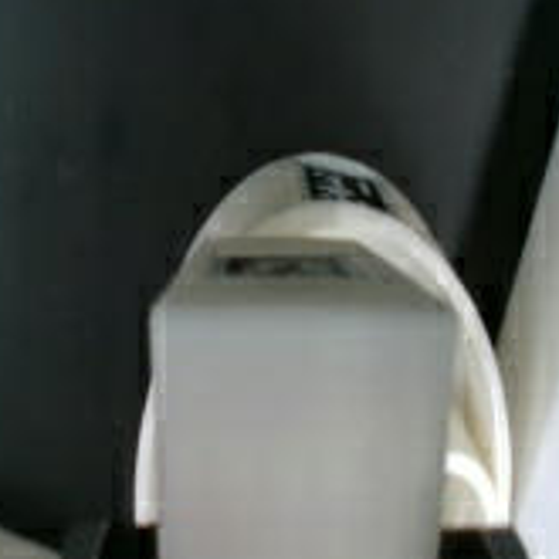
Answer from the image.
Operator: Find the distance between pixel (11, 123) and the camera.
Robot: Roughly 149 mm
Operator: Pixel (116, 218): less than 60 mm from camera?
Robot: No
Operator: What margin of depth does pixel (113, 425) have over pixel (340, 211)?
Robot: Roughly 42 mm
